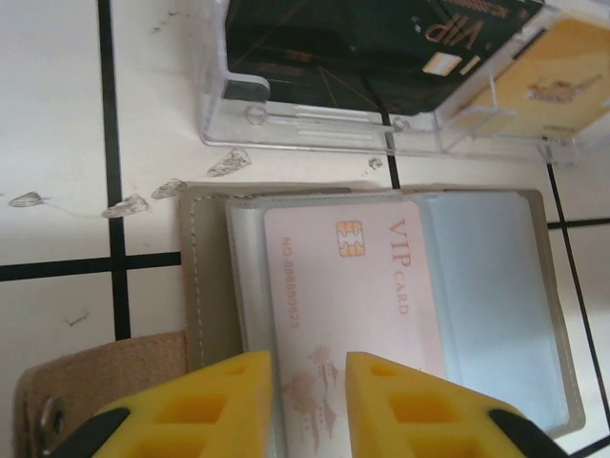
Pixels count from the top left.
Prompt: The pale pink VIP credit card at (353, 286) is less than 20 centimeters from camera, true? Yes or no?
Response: yes

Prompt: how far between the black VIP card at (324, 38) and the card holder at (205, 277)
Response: approximately 7.7 centimeters

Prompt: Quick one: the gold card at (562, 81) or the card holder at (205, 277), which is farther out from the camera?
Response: the gold card

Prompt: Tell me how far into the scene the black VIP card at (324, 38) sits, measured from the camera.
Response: approximately 10.6 centimeters

